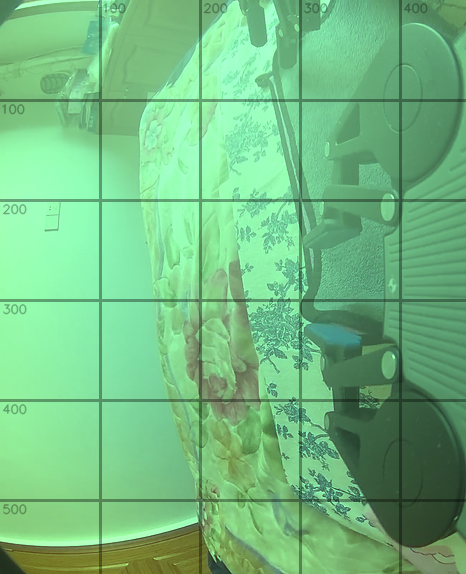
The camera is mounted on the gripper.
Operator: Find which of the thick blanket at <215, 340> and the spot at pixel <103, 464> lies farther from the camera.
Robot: The spot at pixel <103, 464> lies farther out.
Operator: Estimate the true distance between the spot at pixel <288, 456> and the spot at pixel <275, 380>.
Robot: Just about 10.1 cm.
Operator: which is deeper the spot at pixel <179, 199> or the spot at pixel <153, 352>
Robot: The spot at pixel <153, 352> is further away.
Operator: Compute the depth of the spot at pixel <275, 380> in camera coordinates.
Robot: I'd say 27.6 cm.
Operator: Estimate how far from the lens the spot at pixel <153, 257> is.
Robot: Roughly 66.1 cm.
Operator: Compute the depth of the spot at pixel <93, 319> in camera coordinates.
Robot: That's 121.5 cm.
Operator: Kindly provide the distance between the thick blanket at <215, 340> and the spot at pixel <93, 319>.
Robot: Around 107.8 cm, point to point.
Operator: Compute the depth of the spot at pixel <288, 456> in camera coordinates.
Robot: Roughly 26.5 cm.
